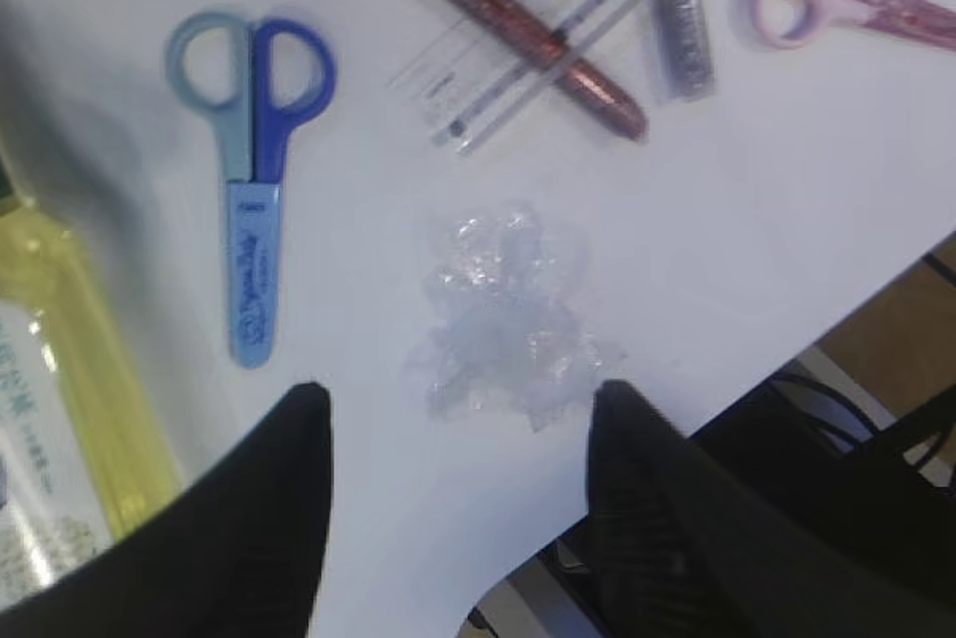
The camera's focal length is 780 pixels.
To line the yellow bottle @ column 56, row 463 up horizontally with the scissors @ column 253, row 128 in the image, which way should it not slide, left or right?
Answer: left
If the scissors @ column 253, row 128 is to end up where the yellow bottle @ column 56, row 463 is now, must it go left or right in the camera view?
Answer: left
